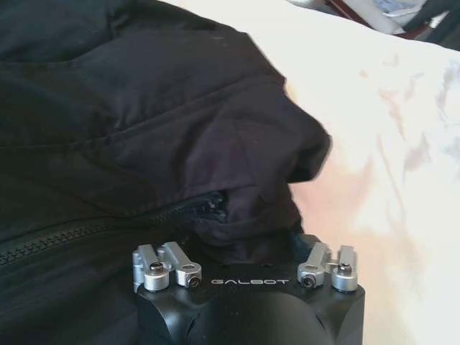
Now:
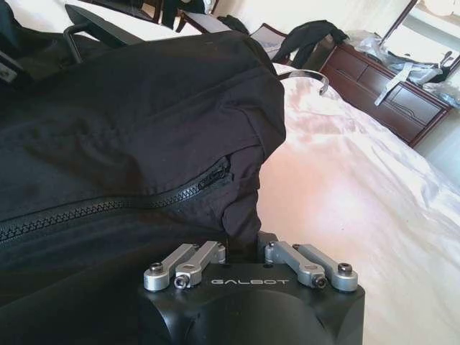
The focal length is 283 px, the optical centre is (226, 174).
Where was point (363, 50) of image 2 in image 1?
out of view
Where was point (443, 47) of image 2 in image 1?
out of view
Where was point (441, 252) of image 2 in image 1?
out of view
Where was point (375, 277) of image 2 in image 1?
out of view
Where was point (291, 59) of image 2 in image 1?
[432, 25]
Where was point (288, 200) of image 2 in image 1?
[429, 297]
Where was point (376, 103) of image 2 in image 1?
out of view
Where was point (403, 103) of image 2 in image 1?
out of view
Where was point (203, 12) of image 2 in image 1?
out of view
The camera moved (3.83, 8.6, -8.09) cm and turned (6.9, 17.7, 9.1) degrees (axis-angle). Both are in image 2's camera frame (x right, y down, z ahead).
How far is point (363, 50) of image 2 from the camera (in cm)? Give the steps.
Match in image 1: out of view, so can't triangulate
Depth by eye ≈ 263.4 cm
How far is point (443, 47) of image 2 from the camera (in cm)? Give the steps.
Match in image 1: out of view, so can't triangulate
Depth by eye ≈ 258.0 cm
